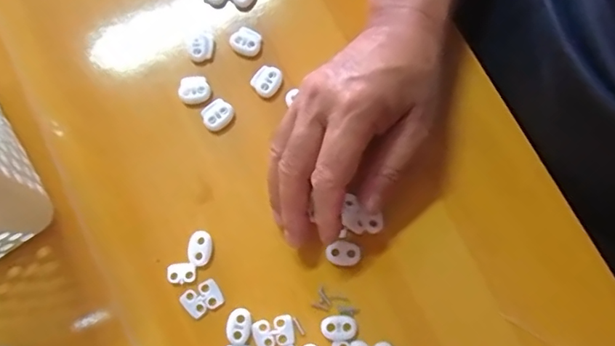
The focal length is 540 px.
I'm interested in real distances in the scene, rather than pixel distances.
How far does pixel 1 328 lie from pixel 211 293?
14.2cm

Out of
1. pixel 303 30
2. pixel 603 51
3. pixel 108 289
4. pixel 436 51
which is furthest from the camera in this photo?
pixel 303 30

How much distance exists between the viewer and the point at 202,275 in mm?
358

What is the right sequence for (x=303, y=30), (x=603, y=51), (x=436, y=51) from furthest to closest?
(x=303, y=30), (x=436, y=51), (x=603, y=51)

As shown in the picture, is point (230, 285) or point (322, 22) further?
point (322, 22)

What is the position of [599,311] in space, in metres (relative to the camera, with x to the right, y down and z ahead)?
(0.177, 0.084, 0.328)

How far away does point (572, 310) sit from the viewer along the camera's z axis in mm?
332

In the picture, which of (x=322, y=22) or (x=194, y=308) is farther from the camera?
(x=322, y=22)

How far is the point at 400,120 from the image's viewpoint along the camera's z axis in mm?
319

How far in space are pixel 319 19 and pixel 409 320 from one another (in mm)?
331

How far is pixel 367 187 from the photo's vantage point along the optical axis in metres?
0.326

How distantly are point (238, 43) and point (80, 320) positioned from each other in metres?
0.218

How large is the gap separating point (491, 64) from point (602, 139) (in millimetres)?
90

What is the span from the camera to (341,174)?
304 millimetres

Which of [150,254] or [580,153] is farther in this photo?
[150,254]

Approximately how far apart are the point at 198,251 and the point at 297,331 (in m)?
0.084

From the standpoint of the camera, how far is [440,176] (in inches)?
14.29

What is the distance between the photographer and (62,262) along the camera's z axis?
1.196ft

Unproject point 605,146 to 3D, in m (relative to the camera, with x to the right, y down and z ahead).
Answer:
(0.174, -0.015, 0.315)

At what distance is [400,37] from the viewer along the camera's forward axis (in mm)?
323

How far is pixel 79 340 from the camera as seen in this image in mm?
354

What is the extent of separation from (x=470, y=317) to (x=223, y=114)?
21.2cm

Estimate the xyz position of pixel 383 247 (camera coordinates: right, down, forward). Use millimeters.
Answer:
(51, 50, 360)
